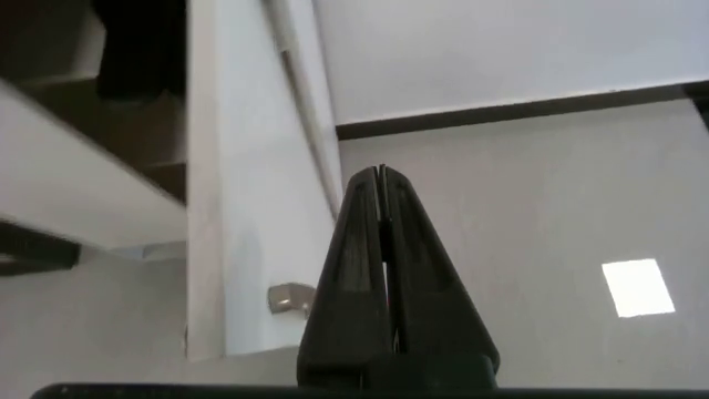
What's the range from the camera to the surface at 512,366? (Unit: centimeters) -> about 75.4 cm
Say the depth of the surface at 94,50. (Unit: centimeters) -> about 40.9 cm
The surface at 44,28 is how far from the camera? (Unit: centimeters) -> about 42.0 cm
Which one is farther, camera-wise: the surface at 565,381 or the surface at 386,159? -> the surface at 386,159
How far is the surface at 171,222 from where the picture was taken? (Unit: centimeters) -> about 70.9 cm
dist the surface at 565,381 to the surface at 94,50? (Unit: centimeters) -> about 98.1 cm
